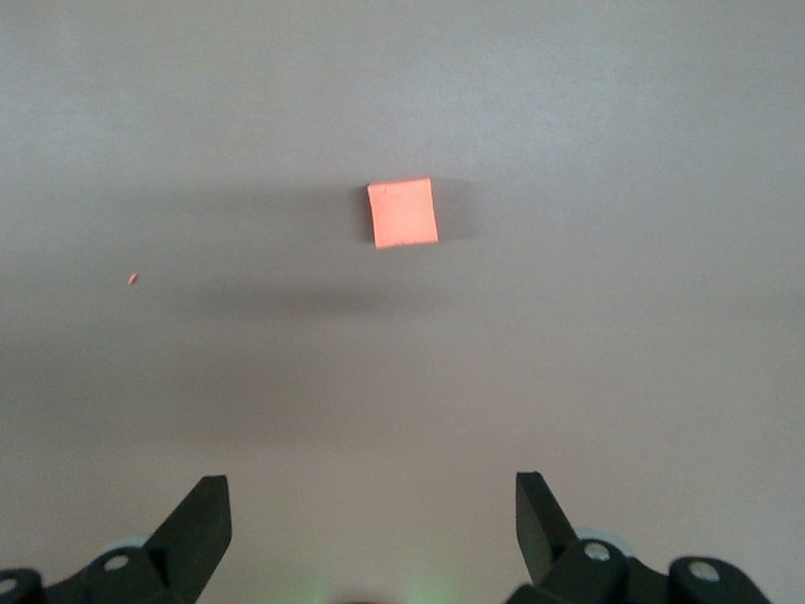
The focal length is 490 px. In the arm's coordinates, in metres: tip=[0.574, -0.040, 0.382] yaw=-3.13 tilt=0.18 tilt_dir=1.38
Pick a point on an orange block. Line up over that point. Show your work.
Orange block: at (404, 217)
Going straight down, the gripper lands at: (405, 255)
Offset right in the image ≈ 0.001 m
Offset up in the image ≈ 0.048 m
Image right, in the arm's axes = (cos(yaw), sin(yaw)) = (cos(-3.13), sin(-3.13)) = (-1.000, -0.012)
Image up, in the arm's axes = (-sin(yaw), cos(yaw)) = (0.012, -1.000)
Move = offset right × image right + offset up × image up = 0.001 × (-1.000, -0.012) + 0.048 × (0.012, -1.000) = (0.000, -0.048) m
New position = tip + move = (0.574, -0.040) + (0.000, -0.048) = (0.574, -0.088) m
Length of the move = √(0.000² + (-0.048)²) = 0.048 m
Lined up before moving (within 0.02 m)? 0.048 ≥ 0.02, so no
